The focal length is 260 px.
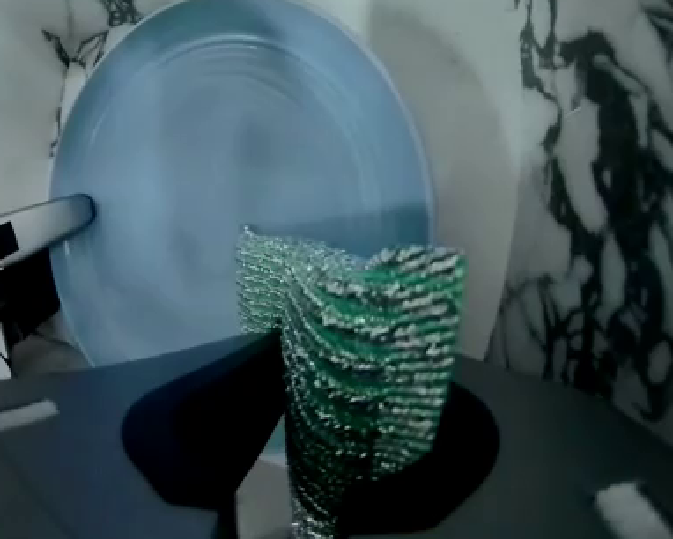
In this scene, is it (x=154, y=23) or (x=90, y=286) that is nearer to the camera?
(x=154, y=23)

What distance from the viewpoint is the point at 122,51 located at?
97 mm

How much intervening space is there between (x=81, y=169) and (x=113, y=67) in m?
0.080

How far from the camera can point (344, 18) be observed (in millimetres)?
102

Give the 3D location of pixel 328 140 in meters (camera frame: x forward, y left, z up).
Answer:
(0.112, 0.003, 0.059)

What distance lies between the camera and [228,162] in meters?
0.126

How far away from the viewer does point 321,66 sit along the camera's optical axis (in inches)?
3.80

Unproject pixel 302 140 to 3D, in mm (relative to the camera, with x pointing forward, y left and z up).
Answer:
(115, 16, 61)

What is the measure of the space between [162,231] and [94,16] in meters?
0.208

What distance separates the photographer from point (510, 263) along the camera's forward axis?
0.117m

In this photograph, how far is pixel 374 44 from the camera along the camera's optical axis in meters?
0.104

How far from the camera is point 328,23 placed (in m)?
0.076

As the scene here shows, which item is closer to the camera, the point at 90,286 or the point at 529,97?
the point at 529,97

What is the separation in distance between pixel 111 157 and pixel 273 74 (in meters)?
0.133

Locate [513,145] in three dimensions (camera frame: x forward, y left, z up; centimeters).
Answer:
(10.5, -8.6, 5.4)

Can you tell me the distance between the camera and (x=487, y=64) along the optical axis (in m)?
0.097

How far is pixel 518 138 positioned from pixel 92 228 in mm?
278

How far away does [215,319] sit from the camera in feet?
0.489

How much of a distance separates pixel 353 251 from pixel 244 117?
9.0 cm

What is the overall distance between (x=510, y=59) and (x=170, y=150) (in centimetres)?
19.8
